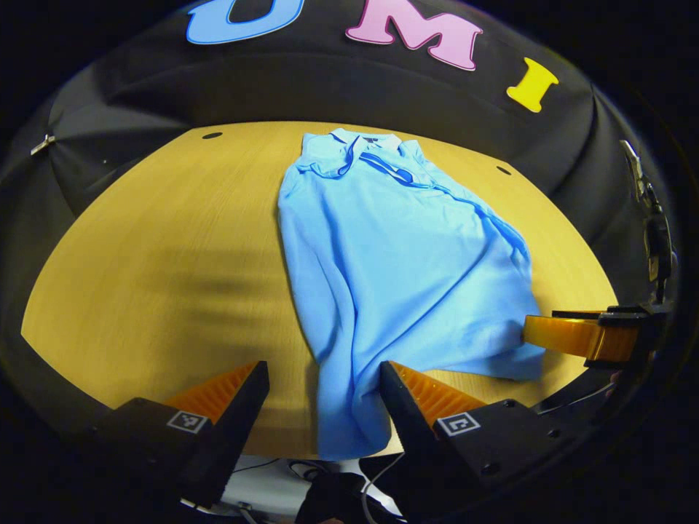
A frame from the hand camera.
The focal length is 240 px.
How much distance separates the camera from the point at (261, 259)? Tell me briefly.
Answer:
7.6 inches.
Identify the one closer to the camera: the point at (410, 399) or the light blue short-sleeved polo shirt at pixel (400, 255). Tell me briefly.
Answer:
The point at (410, 399) is the nearer one.
In this picture, how far from the camera is the round pale wooden worktop at pixel (153, 255)? Tell me briefly.
Answer:
Depth: 6.8 inches.
How far off is the point at (294, 141) from whoever took this picture? Tell me briefly.
Answer:
The camera is 16.0 inches from the point at (294, 141).
